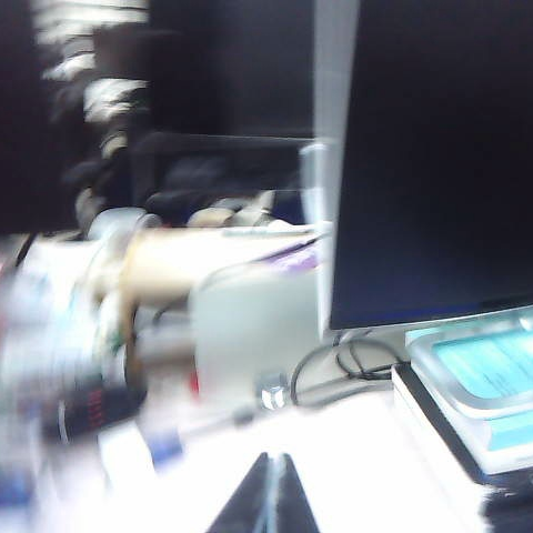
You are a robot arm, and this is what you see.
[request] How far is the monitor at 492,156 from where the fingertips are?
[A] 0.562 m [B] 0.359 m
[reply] [B] 0.359 m
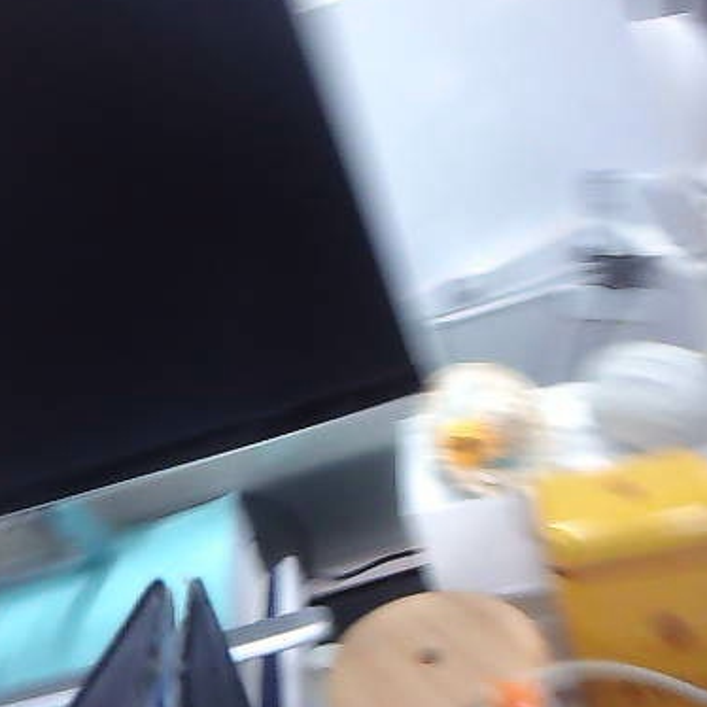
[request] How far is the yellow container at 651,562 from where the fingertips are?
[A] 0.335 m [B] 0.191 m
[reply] [A] 0.335 m
